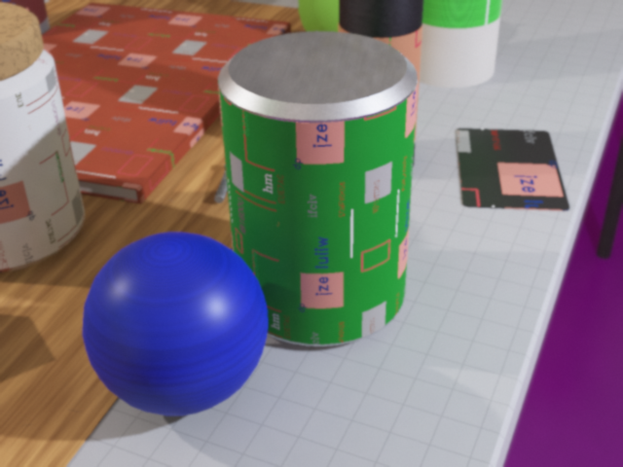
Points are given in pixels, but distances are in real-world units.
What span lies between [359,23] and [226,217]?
0.116m

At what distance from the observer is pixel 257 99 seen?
11.41 inches

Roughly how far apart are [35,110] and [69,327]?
9.3 cm

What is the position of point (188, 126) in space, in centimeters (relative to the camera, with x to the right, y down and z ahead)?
(-7.1, -6.2, 48.8)

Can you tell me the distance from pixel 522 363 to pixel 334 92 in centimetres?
13.4

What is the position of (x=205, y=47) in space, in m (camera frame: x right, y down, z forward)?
(-0.073, -0.130, 0.585)

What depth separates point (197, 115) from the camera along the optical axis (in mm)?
500

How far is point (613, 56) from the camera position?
1.918 ft

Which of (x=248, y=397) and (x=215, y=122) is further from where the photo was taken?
(x=215, y=122)

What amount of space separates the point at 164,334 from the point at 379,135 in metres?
0.100

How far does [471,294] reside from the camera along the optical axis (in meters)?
0.373

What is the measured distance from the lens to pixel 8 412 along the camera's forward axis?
0.319m

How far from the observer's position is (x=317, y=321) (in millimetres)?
334

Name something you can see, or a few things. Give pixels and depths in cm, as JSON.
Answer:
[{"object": "card", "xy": [509, 170], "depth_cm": 45.9}, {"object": "ball", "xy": [174, 324], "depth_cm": 27.6}]

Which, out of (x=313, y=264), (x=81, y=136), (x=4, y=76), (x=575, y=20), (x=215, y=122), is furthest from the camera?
(x=575, y=20)

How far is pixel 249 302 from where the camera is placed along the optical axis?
29.3cm

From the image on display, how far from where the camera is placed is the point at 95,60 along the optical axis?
56.9cm

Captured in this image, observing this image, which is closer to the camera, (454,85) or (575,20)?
(454,85)
